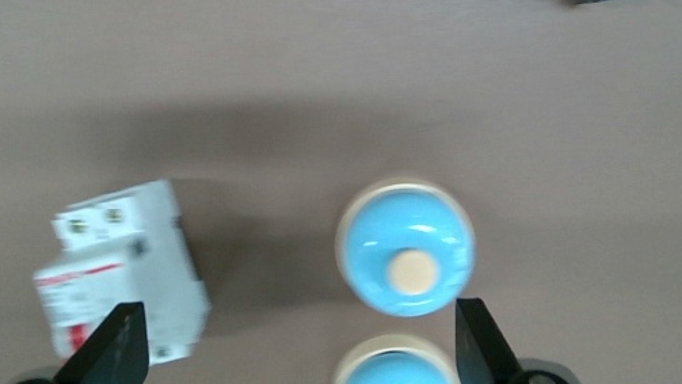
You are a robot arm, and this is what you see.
Q1. Tell me whether the white circuit breaker seen at (122, 239) is left or right of the end effector.
A1. Left

Q2. The white circuit breaker seen at (122, 239) — how far ahead of the fingertips along the approach axis?
A2. 56 millimetres

Q3. In the gripper's frame of reference, is the white circuit breaker seen at (122, 239) up or down from the jaws' axis, and how much?
A3. Up by 3 millimetres

